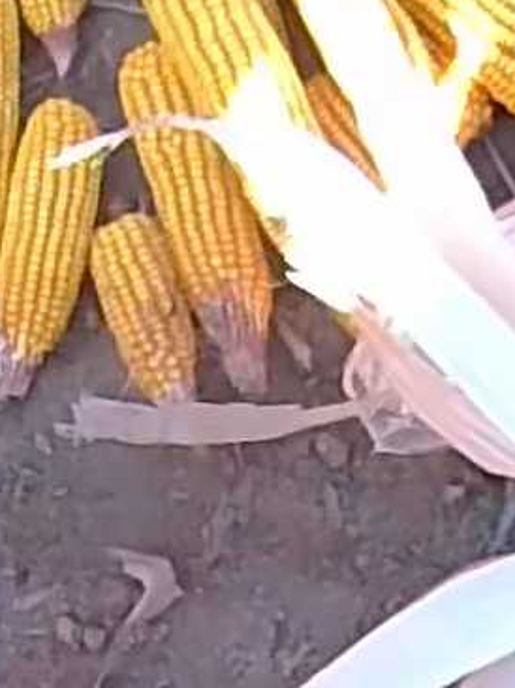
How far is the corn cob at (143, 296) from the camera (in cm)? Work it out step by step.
Opposite edges: (113, 219), (176, 403)
Real size ≈ 10.3 cm
Size in the image = sqrt((176 - 113)^2 + (403 - 219)^2) = 194 px
Focal length ≈ 1300 px
Depth = focal length * real size / size in the image = 1300 * 10.3 / 194 = 69.0 cm
